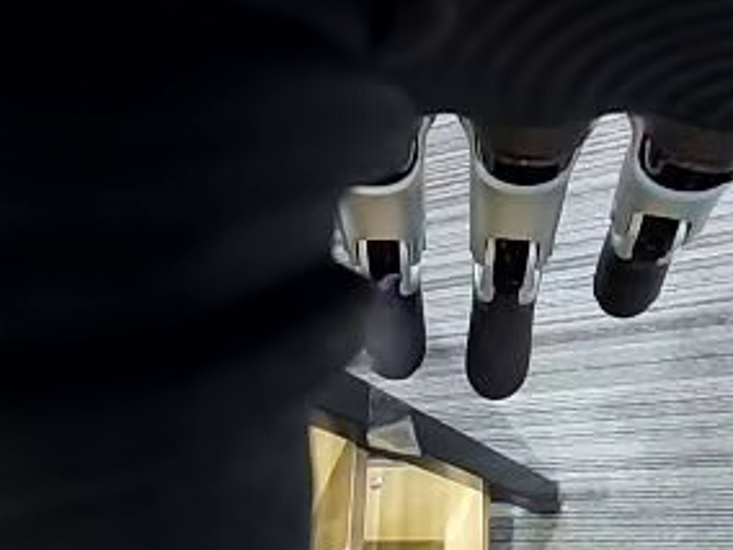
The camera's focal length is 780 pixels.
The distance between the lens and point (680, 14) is 7.1 centimetres.
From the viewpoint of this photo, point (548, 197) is 13.7 centimetres away.
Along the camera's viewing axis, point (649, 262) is 15.4 centimetres out.
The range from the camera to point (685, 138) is 10.3 centimetres.
